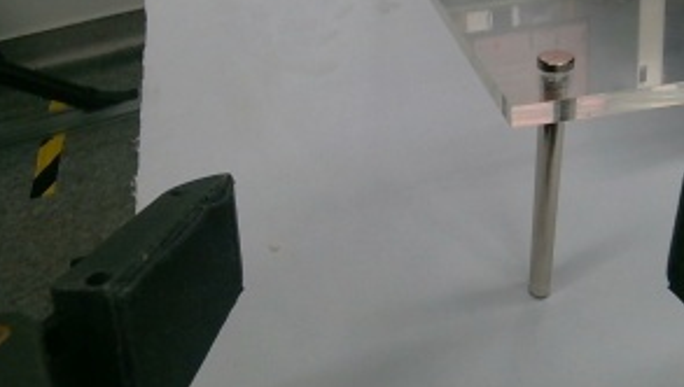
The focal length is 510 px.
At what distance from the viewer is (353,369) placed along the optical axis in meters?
0.141

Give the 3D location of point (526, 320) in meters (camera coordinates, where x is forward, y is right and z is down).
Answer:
(0.140, 0.052, 0.036)

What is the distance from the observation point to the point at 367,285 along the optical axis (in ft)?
0.510

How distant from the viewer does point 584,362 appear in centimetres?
13.0

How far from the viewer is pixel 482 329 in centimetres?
14.0

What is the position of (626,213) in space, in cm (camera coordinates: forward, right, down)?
(15.5, 9.2, 0.7)

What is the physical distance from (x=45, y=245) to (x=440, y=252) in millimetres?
948

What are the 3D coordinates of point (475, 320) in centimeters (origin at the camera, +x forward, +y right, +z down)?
(14.3, 3.8, 3.6)

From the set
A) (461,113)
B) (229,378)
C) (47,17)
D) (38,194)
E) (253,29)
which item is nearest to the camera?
(229,378)

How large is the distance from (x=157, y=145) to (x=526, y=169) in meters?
0.144

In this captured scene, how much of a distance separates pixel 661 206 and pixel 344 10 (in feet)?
0.576

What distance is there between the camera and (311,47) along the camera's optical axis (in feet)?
0.789

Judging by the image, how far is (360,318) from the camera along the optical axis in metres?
0.149

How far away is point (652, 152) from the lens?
0.168 metres

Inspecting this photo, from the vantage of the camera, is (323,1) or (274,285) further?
(323,1)

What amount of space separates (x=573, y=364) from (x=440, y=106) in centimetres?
11.0

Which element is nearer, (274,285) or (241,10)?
(274,285)

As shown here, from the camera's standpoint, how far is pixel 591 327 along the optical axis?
5.30 inches

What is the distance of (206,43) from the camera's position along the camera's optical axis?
0.839ft

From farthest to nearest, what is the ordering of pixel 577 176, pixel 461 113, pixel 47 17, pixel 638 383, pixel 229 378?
pixel 47 17 > pixel 461 113 > pixel 577 176 > pixel 229 378 > pixel 638 383

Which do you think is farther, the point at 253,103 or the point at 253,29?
the point at 253,29

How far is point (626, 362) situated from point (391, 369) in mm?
62

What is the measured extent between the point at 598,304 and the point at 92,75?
52.82 inches
